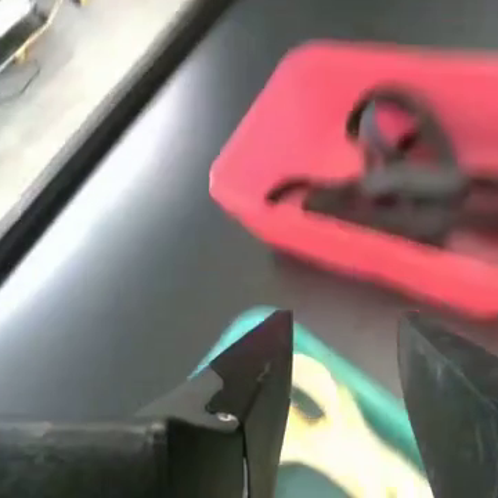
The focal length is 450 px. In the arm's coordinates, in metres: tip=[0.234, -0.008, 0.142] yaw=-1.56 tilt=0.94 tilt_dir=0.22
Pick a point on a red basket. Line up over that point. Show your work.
Red basket: at (411, 165)
Going straight down, the gripper lands at: (387, 439)
Offset right in the image ≈ 0.034 m
Offset up in the image ≈ 0.147 m
Image right, in the arm's axes = (cos(yaw), sin(yaw)) = (cos(-1.56), sin(-1.56)) = (0.011, -1.000)
Image up, in the arm's axes = (-sin(yaw), cos(yaw)) = (1.000, 0.011)
Move = offset right * image right + offset up * image up = 0.034 * (0.011, -1.000) + 0.147 * (1.000, 0.011) = (0.147, -0.032) m
Goal = tip + move = (0.234, -0.008) + (0.147, -0.032) = (0.381, -0.040) m
Distance to move = sqrt(0.147^2 + (-0.032)^2) = 0.150 m
Lined up to begin with (within 0.02 m)? 0.150 >= 0.02, so no
